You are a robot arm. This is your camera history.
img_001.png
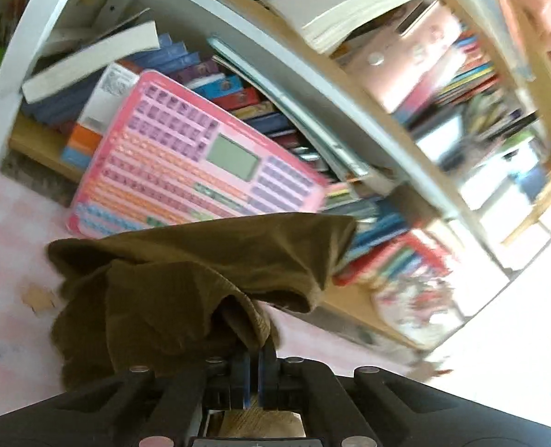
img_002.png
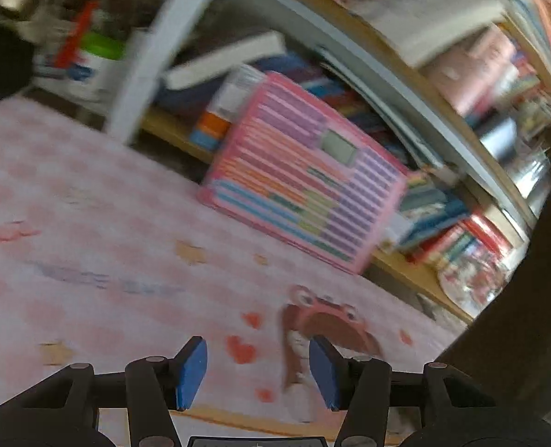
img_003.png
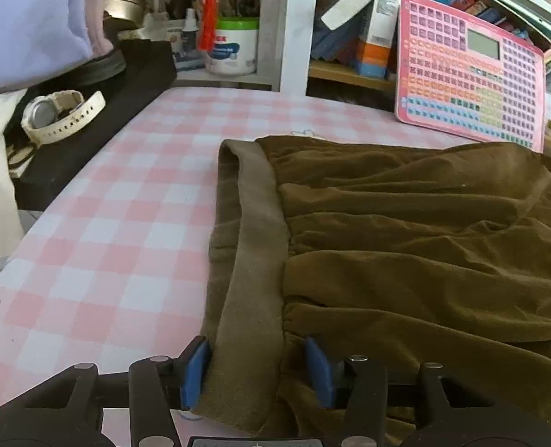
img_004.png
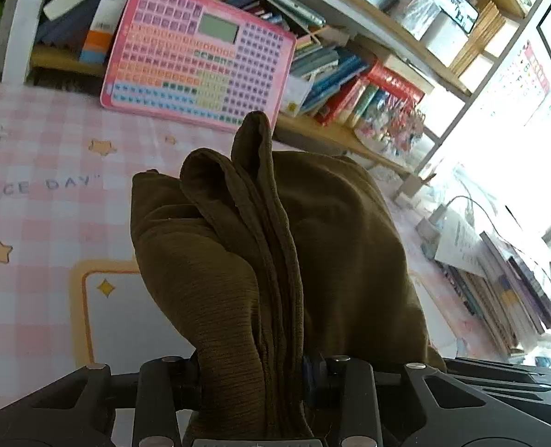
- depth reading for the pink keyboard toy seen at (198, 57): 50.7 cm
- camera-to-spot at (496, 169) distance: 162.7 cm
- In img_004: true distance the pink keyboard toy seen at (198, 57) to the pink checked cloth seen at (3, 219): 39.5 cm
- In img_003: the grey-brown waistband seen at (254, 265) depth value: 18.8 cm
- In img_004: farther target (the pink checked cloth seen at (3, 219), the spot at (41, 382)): The pink checked cloth seen at (3, 219)
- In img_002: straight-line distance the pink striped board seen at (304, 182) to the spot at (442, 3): 36.1 cm
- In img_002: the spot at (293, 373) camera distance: 34.8 cm
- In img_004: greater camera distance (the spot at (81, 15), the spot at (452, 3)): The spot at (452, 3)
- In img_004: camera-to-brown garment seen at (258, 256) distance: 13.6 cm
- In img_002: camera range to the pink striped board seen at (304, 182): 53.1 cm
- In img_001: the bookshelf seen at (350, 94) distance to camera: 41.3 cm
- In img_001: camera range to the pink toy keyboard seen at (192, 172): 42.4 cm
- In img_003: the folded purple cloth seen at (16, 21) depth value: 25.3 cm
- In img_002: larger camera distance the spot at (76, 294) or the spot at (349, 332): The spot at (349, 332)
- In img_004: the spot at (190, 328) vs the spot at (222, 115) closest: The spot at (190, 328)
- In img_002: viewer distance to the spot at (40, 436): 4.7 cm
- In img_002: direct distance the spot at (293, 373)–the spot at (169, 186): 29.8 cm
